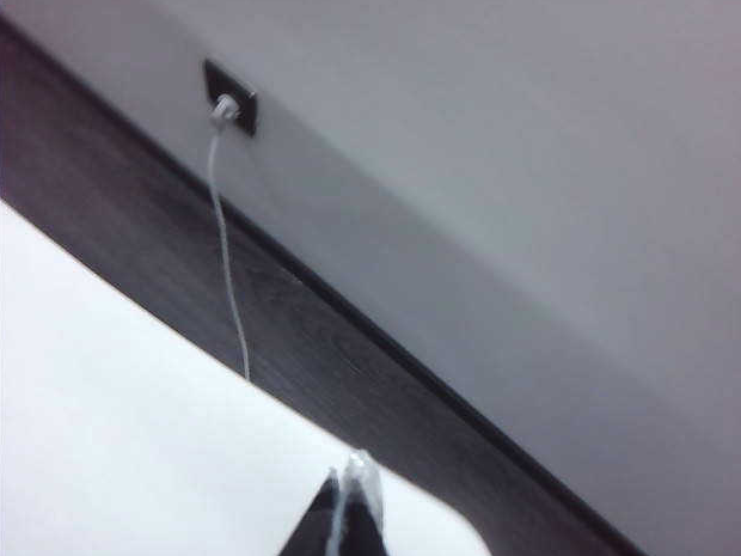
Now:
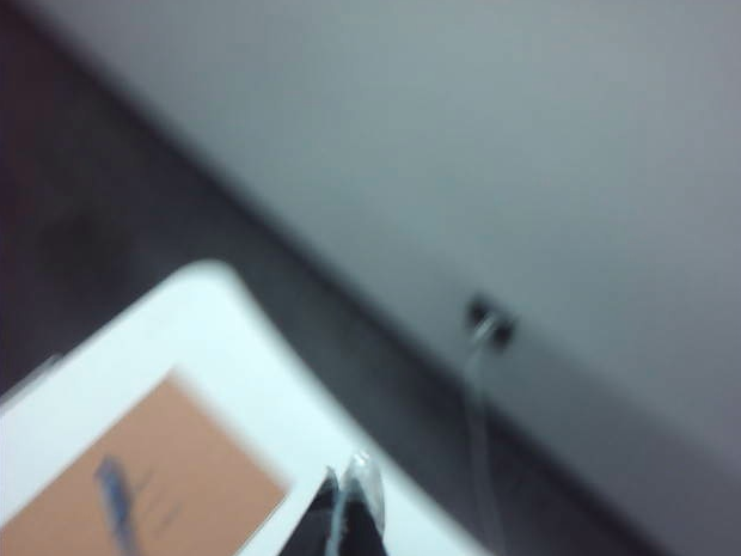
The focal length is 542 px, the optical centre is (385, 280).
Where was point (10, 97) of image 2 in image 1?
out of view
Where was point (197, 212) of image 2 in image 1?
out of view
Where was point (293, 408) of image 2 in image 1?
out of view
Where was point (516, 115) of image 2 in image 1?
out of view
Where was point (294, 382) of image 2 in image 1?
out of view
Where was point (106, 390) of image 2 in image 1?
out of view
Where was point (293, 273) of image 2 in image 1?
out of view
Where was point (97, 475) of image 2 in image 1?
out of view
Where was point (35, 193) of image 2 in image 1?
out of view
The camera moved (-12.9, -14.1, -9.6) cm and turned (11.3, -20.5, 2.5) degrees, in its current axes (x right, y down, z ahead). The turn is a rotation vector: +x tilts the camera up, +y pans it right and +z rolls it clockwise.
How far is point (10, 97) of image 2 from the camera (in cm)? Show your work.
In image 1: out of view, so can't triangulate
Depth ≈ 190.6 cm
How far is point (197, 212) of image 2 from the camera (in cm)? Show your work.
In image 1: out of view, so can't triangulate
Depth ≈ 154.7 cm
